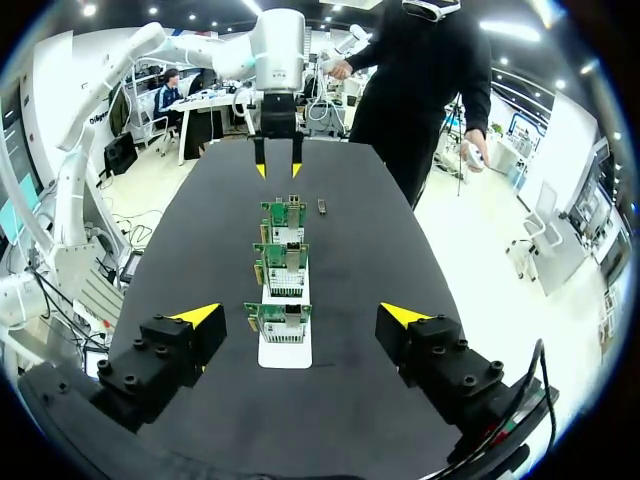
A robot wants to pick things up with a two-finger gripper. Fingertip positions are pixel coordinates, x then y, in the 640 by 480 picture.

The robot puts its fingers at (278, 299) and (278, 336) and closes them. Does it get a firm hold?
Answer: Yes

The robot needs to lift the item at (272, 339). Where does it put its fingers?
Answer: [[239, 313], [321, 315]]

